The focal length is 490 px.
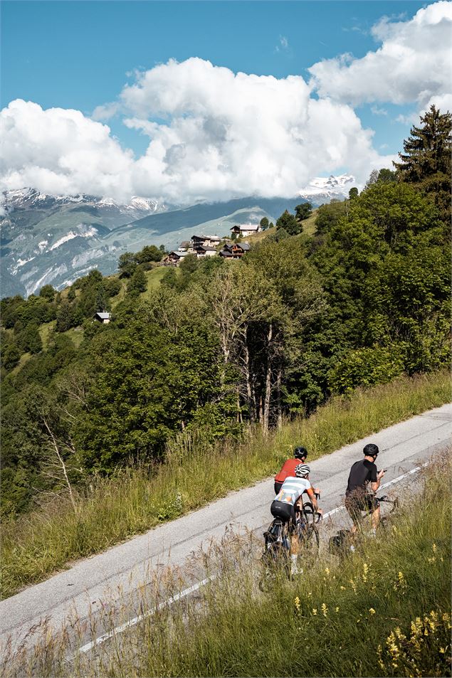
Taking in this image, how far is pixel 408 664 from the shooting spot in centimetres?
322

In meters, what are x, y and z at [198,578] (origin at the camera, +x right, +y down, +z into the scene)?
(-0.33, 2.92, 6.02)

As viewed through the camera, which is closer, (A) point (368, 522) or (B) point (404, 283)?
(A) point (368, 522)

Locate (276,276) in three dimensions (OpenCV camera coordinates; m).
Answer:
(4.17, -5.17, 40.66)

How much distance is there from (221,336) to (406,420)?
77.2 ft

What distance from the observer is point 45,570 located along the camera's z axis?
700 cm

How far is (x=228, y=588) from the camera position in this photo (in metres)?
5.14

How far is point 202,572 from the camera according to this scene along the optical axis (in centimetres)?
625

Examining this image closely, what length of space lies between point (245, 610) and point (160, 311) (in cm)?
3716

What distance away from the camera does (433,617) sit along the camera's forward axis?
331 centimetres

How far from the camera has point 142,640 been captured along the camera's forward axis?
14.7 ft

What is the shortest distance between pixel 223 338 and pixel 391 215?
15637mm

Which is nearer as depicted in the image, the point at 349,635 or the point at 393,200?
the point at 349,635

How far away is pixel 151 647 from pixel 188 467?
5.70m

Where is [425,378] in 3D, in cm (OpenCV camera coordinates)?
(705, 141, 1744)

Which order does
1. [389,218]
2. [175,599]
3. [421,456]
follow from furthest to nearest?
[389,218]
[421,456]
[175,599]

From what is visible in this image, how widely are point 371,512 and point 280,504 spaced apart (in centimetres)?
125

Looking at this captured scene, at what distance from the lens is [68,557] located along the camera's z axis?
734 centimetres

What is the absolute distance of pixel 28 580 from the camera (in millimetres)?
6844

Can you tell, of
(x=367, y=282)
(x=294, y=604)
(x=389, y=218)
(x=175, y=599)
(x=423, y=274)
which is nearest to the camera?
(x=294, y=604)

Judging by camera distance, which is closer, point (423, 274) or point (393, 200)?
point (423, 274)

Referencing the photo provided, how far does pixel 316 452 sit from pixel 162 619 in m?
7.33

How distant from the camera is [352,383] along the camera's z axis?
22.9 meters
